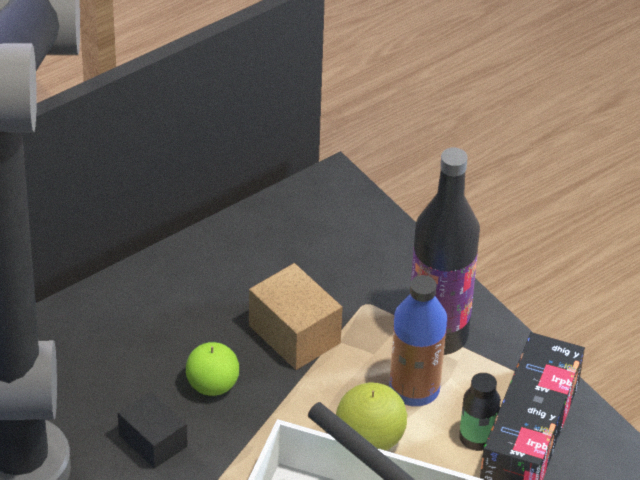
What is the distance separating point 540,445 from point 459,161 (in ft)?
1.110

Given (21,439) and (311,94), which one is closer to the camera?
(21,439)

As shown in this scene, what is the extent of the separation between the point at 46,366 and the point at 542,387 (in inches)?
23.16

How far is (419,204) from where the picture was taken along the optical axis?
414.4 centimetres

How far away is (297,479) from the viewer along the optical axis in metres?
2.675

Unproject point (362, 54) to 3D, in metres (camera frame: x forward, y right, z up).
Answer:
(4.423, 0.082, 0.356)

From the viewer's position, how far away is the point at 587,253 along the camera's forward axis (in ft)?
13.351

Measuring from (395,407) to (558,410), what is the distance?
190 mm

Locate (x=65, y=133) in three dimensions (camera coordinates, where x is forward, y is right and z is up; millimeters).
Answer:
(2795, -309, 129)

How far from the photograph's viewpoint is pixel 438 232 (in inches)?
105.42

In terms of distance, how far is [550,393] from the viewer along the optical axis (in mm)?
2693

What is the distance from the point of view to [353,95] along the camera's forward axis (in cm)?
434.1

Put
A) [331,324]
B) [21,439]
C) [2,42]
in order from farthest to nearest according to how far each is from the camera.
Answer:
[331,324] → [21,439] → [2,42]

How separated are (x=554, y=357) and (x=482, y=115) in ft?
5.325

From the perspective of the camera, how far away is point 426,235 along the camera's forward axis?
2688 mm

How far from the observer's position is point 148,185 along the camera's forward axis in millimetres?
2956

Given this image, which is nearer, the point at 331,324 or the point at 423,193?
the point at 331,324
